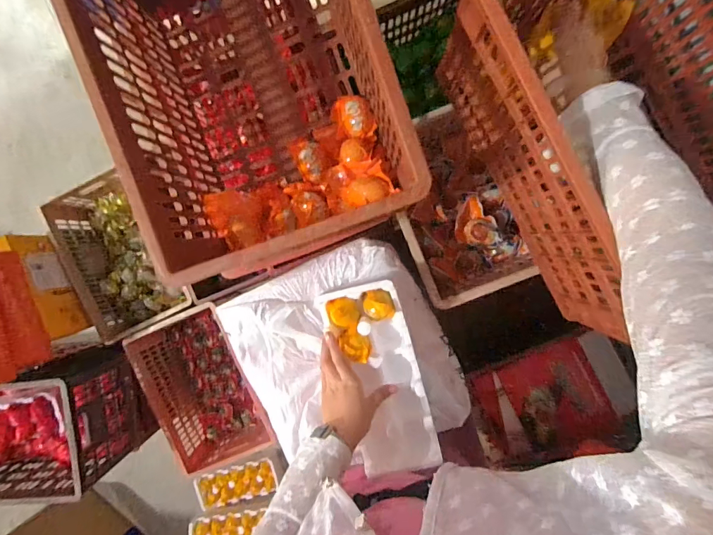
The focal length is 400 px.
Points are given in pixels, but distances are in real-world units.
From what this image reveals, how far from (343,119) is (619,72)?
1.496 feet

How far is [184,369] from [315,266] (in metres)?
0.926

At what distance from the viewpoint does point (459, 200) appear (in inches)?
30.03

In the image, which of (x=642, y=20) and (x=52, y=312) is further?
(x=52, y=312)

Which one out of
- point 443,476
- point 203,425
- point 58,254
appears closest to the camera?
point 443,476

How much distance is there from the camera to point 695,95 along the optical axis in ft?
1.873

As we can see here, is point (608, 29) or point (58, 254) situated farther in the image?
point (58, 254)

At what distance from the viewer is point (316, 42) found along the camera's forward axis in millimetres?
630

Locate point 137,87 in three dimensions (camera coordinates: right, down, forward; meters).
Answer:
(-0.276, -0.226, 0.502)

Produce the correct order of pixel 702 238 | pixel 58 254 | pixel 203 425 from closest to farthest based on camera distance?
pixel 702 238, pixel 58 254, pixel 203 425

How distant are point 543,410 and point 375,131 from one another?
0.936 m

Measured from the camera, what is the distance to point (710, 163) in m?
0.590

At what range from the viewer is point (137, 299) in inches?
52.52

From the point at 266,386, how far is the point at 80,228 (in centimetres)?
103.1

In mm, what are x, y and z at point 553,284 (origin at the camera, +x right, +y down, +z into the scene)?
(313, 27, 636)

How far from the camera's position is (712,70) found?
0.538 m

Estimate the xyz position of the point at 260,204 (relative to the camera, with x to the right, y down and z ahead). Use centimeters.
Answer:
(-14.9, -9.8, 62.2)

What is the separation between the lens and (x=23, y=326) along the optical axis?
3.308 feet

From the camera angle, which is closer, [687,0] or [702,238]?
[702,238]

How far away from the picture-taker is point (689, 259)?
297 millimetres

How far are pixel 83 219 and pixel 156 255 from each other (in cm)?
111.9

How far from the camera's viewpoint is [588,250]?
18.91 inches

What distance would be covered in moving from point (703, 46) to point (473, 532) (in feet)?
2.191
